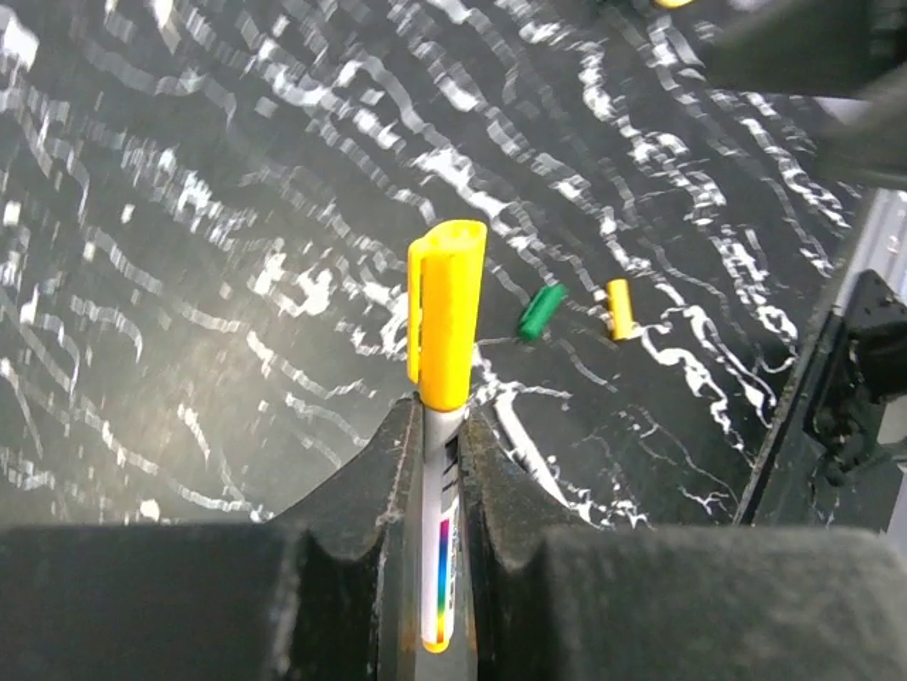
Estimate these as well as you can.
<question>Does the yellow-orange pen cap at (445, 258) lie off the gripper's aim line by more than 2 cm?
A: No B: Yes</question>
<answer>B</answer>
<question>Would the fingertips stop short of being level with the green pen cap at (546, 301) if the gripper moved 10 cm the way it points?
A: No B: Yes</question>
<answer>B</answer>
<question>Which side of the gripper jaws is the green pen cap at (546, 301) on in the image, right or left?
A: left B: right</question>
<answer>B</answer>
